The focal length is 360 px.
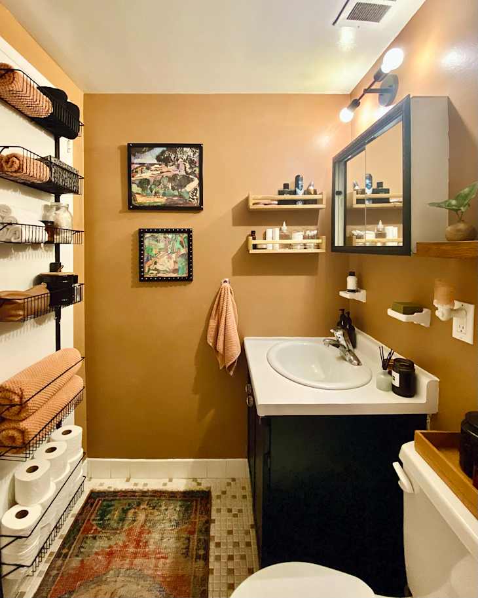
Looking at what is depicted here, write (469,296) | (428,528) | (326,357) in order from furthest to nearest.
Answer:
1. (326,357)
2. (469,296)
3. (428,528)

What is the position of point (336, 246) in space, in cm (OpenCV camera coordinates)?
(58, -31, 211)

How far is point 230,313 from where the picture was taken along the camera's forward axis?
7.41 feet

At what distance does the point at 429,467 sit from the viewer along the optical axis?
1.03m

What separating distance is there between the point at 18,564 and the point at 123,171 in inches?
82.0

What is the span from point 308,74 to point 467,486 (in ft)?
6.92

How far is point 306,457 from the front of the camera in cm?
143

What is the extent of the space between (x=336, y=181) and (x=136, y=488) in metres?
2.31

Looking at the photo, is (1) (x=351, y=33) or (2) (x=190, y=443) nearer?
(1) (x=351, y=33)

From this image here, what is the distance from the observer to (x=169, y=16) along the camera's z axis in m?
1.56

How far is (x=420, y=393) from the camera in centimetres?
144

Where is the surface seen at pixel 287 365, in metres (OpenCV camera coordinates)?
(0.27, 0.38, 2.03)

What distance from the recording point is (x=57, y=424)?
73.0 inches

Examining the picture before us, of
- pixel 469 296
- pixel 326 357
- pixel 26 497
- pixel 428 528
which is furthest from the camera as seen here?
pixel 326 357

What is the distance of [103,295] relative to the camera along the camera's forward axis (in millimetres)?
2342

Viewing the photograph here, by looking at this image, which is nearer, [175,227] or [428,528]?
[428,528]

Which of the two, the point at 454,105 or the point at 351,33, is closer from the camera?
the point at 454,105

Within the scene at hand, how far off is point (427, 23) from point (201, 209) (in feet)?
4.66

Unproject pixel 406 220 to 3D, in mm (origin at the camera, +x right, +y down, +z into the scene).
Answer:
(633, -296, 1342)

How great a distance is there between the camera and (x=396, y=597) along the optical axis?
1.47 meters

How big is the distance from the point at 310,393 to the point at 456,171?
0.99 metres

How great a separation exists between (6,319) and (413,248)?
5.26 feet

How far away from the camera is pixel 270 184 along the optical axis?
2.31 m
